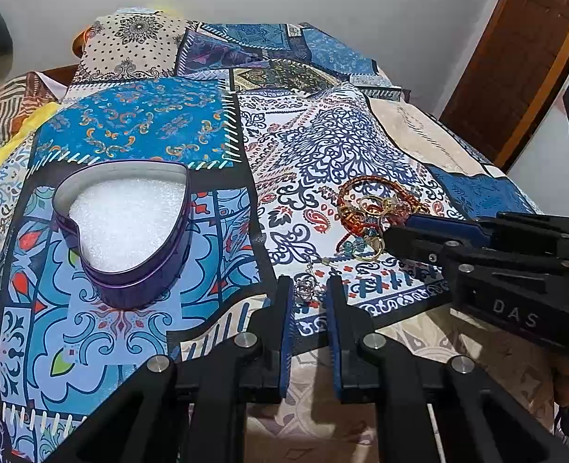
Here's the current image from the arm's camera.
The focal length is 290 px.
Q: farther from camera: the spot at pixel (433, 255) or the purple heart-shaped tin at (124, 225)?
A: purple heart-shaped tin at (124, 225)
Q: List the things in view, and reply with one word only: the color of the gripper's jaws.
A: Black
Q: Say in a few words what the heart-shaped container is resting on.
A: A patterned patchwork cloth
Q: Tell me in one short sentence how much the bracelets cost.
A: I can't tell the bracelets' price from a photo.
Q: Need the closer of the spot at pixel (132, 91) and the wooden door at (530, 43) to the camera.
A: spot at pixel (132, 91)
